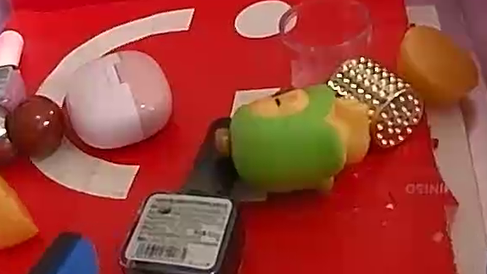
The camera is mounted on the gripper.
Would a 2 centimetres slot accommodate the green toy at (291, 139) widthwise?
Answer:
No.
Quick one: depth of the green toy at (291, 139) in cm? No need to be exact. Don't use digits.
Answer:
Seventeen centimetres.
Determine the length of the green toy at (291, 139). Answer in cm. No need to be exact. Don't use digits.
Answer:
Five centimetres.
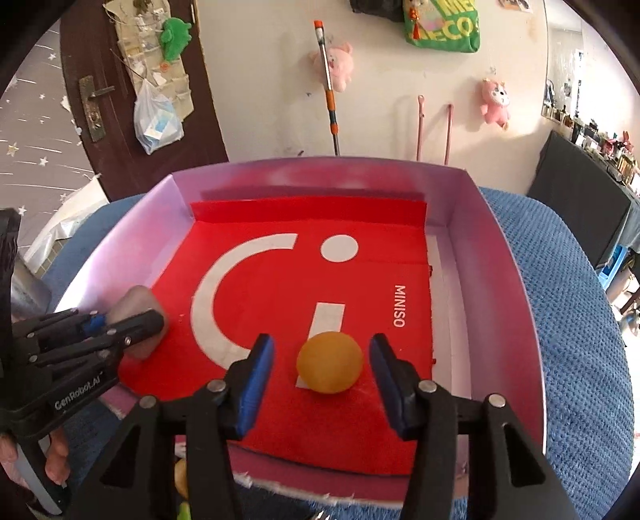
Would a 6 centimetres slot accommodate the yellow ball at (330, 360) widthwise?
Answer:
Yes.
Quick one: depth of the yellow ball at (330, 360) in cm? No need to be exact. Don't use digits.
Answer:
Fourteen centimetres.
